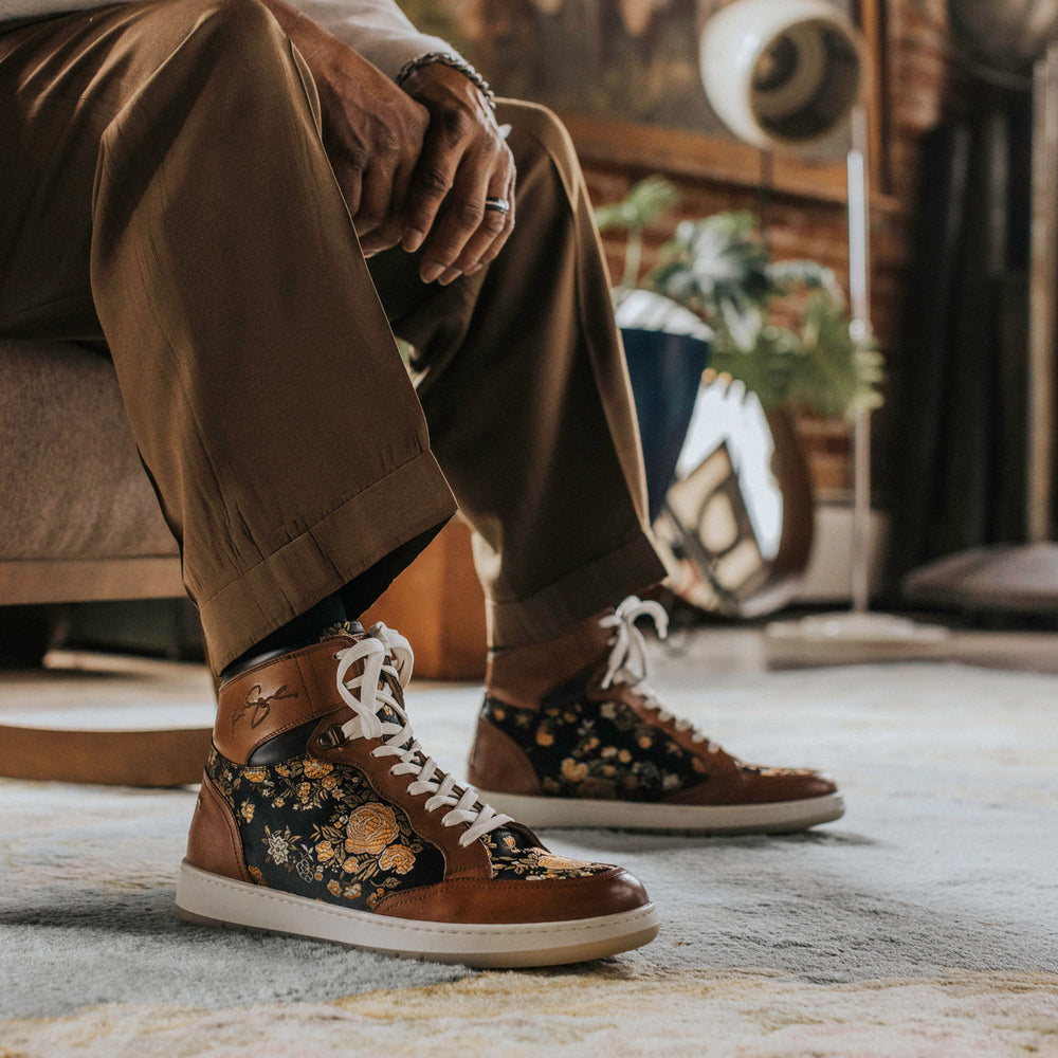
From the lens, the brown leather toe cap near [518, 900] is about 102.0 centimeters away.
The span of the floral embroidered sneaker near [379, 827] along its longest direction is 27.6 centimeters.
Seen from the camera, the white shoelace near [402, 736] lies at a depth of 107.3 centimeters.
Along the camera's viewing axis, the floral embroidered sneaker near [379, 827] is 105.0 centimeters out.
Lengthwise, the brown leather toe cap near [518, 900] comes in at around 15.8 centimeters.
